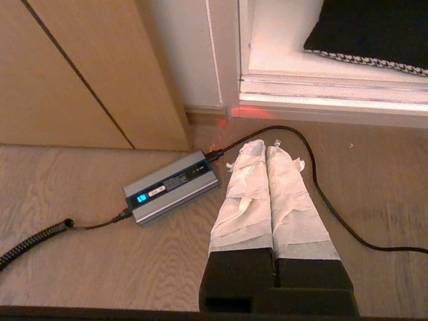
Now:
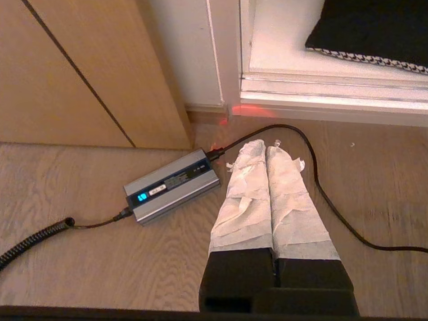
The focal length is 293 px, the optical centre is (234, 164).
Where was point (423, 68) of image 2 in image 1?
[420, 70]
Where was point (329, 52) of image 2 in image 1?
[327, 54]
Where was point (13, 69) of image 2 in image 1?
[13, 71]
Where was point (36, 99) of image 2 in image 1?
[36, 100]
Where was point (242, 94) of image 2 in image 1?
[241, 96]
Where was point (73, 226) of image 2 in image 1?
[72, 227]
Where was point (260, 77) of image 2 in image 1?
[259, 79]
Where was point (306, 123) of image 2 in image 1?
[305, 124]
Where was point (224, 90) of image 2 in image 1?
[223, 92]
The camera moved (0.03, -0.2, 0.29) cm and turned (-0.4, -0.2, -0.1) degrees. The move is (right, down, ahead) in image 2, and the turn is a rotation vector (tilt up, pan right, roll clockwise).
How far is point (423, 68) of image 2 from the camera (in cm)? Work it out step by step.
Match in image 1: (420, 70)
Lens distortion: small
Without the rotation = (420, 70) rotated by (0.4, 0.2, 0.1) degrees = (422, 68)
Shift in x = 422 − 423 = -1 px, too small to triangulate
Depth ≈ 74.9 cm
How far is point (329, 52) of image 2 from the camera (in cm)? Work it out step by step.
Match in image 1: (327, 54)
Lens distortion: small
Without the rotation = (327, 54) rotated by (0.4, 0.2, 0.1) degrees = (329, 52)
Shift in x = 329 − 329 = 0 px, too small to triangulate
Depth ≈ 79.4 cm
